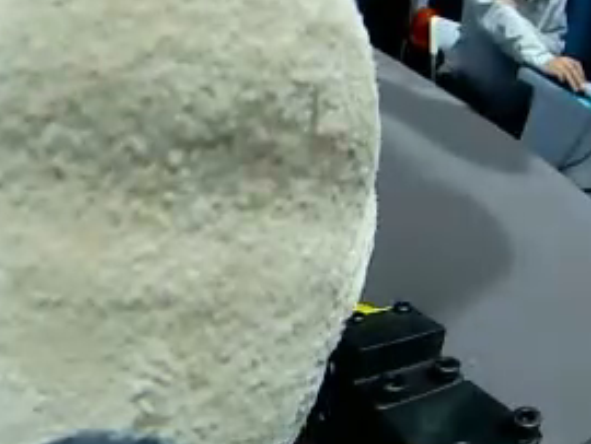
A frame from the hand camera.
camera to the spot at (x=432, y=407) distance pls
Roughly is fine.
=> 0.07 m.
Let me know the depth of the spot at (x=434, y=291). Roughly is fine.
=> 0.20 m.
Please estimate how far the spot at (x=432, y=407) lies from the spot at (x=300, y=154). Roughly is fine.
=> 0.05 m.
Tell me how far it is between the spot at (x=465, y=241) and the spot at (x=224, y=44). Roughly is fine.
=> 0.23 m.
